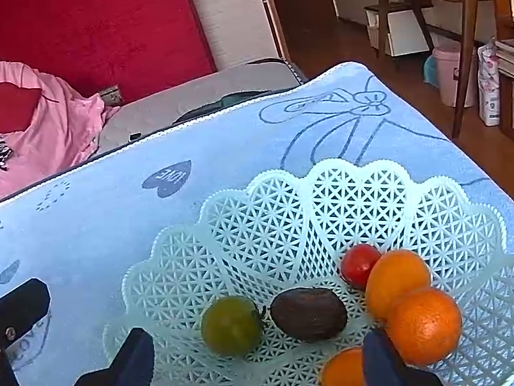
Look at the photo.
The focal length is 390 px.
Rotating the image by a half turn, which half holds the red tomato @ (359, 262), right or left?
[A] right [B] left
B
Which way, left or right, should you tell someone standing behind the camera and facing the same way to turn so the red tomato @ (359, 262) is straight ahead?
[A] right [B] left
A
In pixel coordinates with the origin at the top-left and y increasing downward, which has the smaller y value: the green fruit @ (232, 326) or the red tomato @ (359, 262)?
[A] the red tomato [B] the green fruit
A
